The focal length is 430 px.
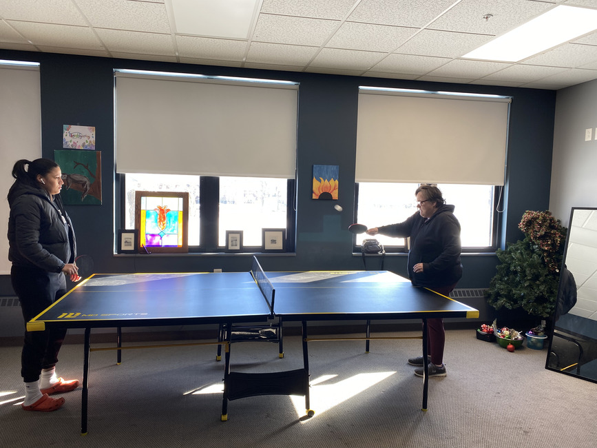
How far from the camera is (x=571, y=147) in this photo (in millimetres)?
4805

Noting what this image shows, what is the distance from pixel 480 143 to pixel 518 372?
101 inches

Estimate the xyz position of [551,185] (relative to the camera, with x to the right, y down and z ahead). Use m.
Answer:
(3.01, -0.46, 5.10)

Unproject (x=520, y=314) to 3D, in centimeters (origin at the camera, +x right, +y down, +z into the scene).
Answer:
(262, 107, 505)

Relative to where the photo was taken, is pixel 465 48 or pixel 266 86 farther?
pixel 266 86

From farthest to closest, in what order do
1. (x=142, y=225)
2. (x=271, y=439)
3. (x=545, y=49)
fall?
1. (x=142, y=225)
2. (x=545, y=49)
3. (x=271, y=439)

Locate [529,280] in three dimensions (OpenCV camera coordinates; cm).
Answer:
(242, 59, 448)

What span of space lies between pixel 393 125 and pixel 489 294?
221cm

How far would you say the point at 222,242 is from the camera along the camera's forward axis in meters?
4.61

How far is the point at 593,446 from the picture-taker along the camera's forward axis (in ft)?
8.48

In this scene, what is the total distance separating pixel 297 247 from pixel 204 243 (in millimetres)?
984

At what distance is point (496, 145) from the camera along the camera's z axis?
5039 millimetres

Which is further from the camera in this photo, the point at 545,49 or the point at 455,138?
the point at 455,138

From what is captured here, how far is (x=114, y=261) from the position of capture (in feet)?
14.0

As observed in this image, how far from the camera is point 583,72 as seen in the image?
167 inches

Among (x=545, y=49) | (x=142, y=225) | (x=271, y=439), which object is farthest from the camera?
(x=142, y=225)

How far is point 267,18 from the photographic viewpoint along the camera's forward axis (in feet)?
10.4

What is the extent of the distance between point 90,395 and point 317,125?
3.21 metres

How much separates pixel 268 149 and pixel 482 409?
305 cm

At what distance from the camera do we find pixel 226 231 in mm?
4539

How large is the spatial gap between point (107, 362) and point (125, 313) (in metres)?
1.67

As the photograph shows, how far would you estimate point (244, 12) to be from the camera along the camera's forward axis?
3082mm

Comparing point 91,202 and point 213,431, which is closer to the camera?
point 213,431
